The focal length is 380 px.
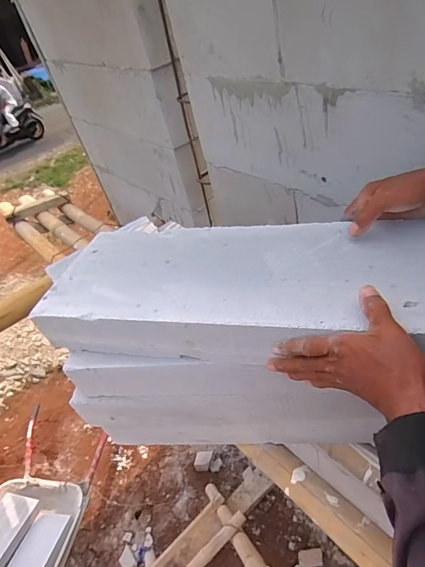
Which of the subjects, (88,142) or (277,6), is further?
(88,142)

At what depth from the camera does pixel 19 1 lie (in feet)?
4.46

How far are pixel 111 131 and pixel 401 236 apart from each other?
1.18m

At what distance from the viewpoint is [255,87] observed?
28.01 inches

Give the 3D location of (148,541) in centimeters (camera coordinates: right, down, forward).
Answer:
(-37.3, 152.2, 222.4)

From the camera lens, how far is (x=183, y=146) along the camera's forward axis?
3.604ft

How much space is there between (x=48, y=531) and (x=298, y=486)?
77.46 inches

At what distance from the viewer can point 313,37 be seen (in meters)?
0.58

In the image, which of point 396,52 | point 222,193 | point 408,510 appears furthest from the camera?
point 222,193

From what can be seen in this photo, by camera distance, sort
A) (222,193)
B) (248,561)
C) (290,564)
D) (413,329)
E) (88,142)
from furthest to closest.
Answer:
(290,564), (88,142), (248,561), (222,193), (413,329)

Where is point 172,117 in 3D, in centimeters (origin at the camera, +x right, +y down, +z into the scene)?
(-10.3, -44.2, 105.4)

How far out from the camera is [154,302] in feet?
1.61

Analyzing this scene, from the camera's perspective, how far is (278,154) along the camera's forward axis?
2.512 feet

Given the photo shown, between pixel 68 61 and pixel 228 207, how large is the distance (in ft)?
2.62

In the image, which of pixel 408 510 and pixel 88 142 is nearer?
pixel 408 510

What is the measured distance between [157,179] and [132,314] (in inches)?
35.73

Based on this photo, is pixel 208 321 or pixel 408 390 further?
pixel 208 321

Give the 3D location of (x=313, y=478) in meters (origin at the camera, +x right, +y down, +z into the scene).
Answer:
(0.154, 0.297, 0.558)

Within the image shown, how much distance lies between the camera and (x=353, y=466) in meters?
0.57

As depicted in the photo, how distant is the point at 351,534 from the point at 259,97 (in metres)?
0.73

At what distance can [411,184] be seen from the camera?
42.4 centimetres

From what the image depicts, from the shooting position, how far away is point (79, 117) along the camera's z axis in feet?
5.03

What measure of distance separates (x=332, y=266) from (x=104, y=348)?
0.34 m
